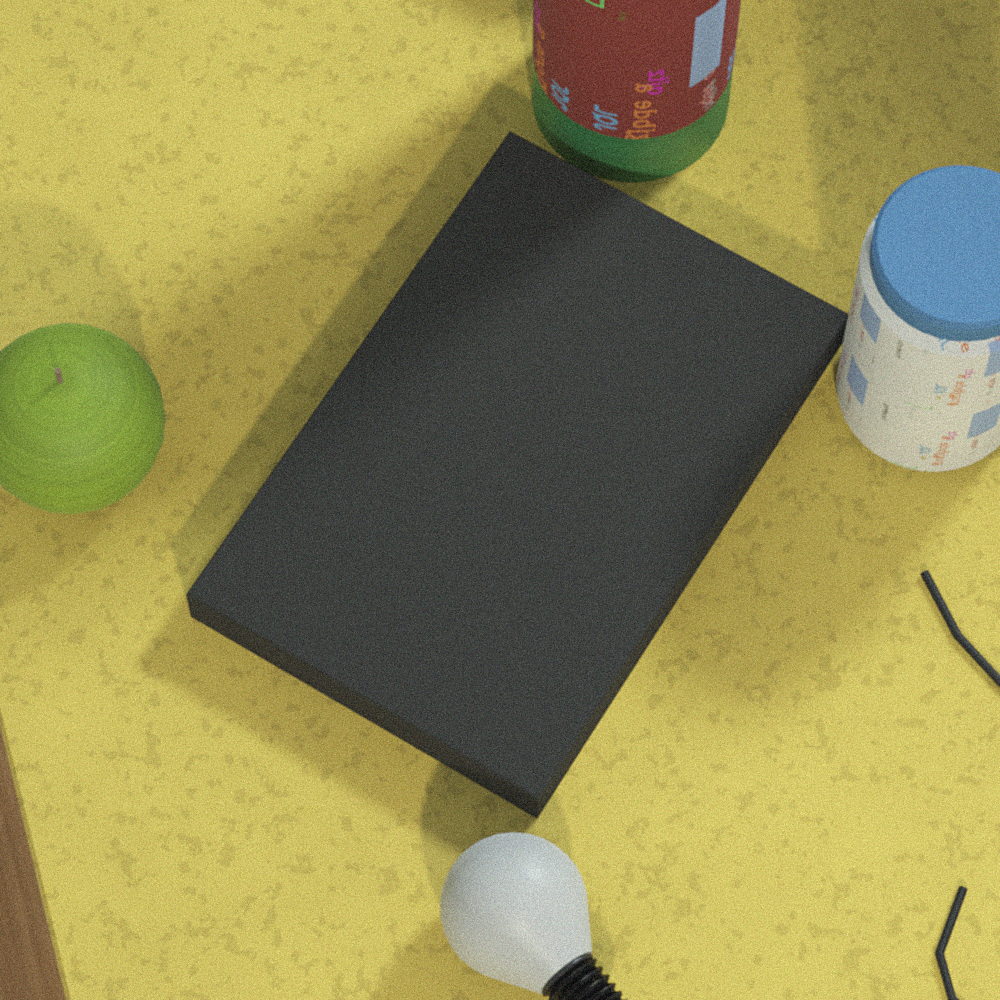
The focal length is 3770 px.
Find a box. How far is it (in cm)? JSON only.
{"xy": [519, 472], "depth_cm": 157.7}
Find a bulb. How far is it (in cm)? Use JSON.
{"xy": [523, 918], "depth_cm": 147.1}
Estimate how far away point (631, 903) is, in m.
1.531
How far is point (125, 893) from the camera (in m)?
1.532
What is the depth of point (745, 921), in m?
1.528
